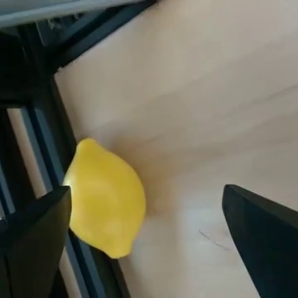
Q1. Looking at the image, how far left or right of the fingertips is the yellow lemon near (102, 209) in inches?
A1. Best guess: 0.8in to the left.

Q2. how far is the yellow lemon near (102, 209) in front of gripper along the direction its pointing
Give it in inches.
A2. 0.7in along the approach axis.

